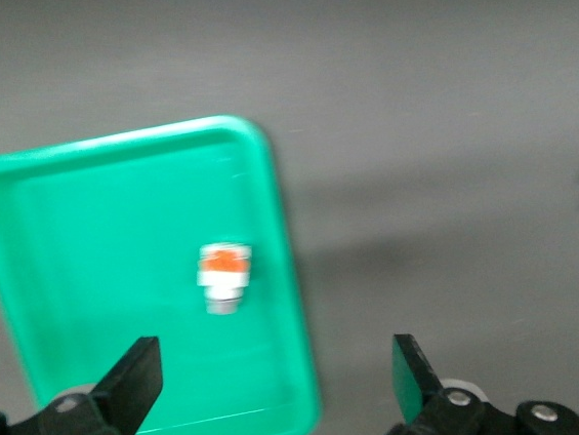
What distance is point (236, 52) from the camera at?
35 centimeters, roughly.

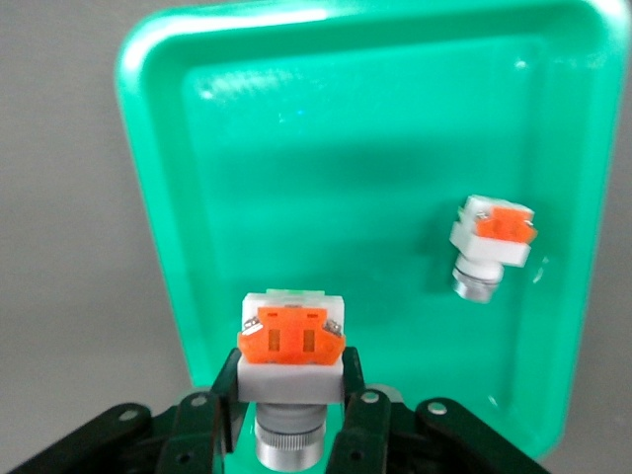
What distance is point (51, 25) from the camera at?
21 centimeters, roughly.

